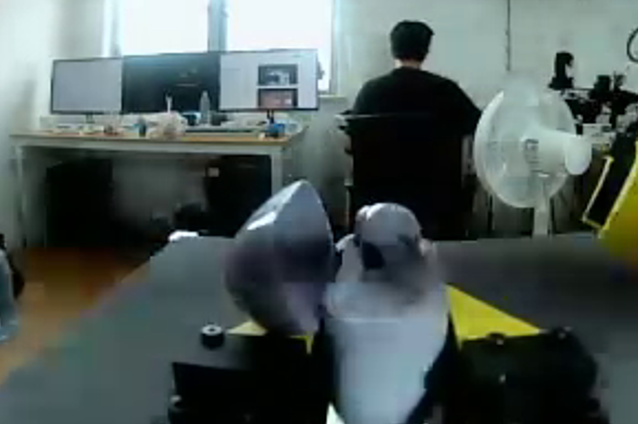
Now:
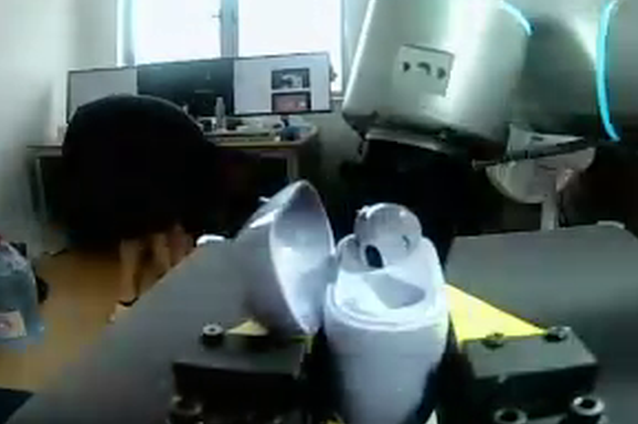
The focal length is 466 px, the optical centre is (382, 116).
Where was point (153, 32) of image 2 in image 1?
[140, 23]
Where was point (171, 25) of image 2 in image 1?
[159, 16]
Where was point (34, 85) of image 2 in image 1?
[18, 73]
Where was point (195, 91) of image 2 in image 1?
[180, 85]
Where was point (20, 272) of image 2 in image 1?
out of view
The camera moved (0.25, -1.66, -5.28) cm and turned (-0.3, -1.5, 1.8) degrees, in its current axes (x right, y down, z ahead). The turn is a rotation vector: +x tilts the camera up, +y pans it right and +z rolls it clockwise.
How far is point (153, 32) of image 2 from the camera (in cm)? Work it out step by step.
In image 1: (140, 23)
Lens distortion: too large to triangulate
Estimated depth ≈ 295.0 cm
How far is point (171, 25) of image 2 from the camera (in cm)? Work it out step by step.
In image 1: (159, 16)
Lens distortion: too large to triangulate
Estimated depth ≈ 294.4 cm
